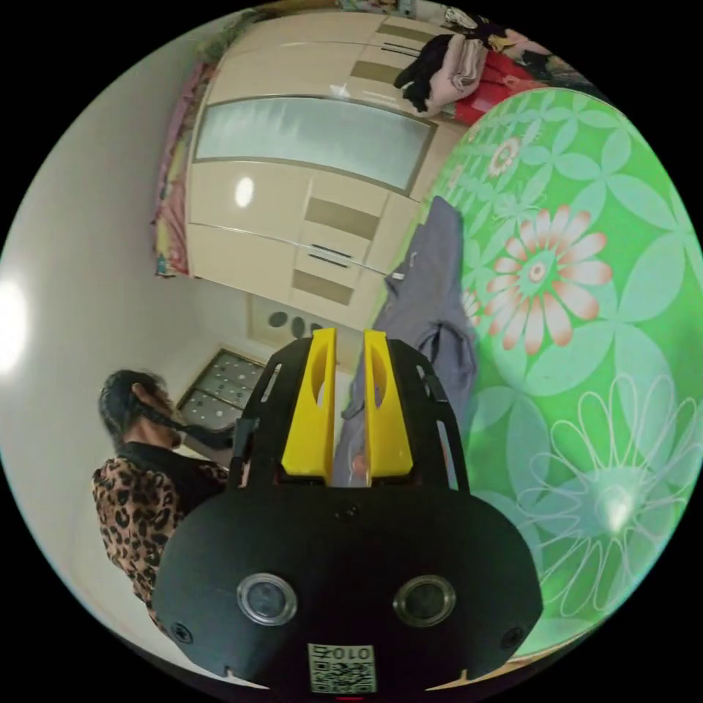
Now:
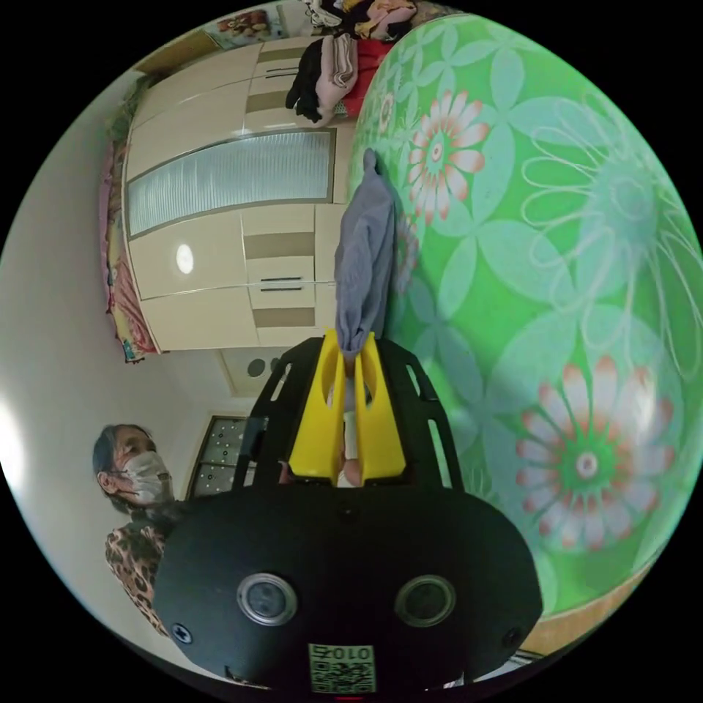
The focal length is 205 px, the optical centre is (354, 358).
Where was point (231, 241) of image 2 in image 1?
[295, 197]
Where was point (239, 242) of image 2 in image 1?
[302, 200]
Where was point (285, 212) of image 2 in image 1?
[358, 188]
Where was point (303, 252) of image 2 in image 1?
[362, 233]
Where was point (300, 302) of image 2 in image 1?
[341, 279]
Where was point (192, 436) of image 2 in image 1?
[195, 361]
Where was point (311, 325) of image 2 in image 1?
[344, 304]
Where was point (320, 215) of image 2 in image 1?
[391, 204]
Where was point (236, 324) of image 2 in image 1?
[274, 276]
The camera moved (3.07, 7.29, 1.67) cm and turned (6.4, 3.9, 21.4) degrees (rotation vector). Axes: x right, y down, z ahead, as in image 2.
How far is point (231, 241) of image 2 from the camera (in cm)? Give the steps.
Same point in image 1: (295, 197)
Lens distortion: too large to triangulate
Estimated depth: about 93.8 cm
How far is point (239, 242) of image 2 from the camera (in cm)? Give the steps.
Same point in image 1: (302, 200)
Lens distortion: too large to triangulate
Estimated depth: about 95.2 cm
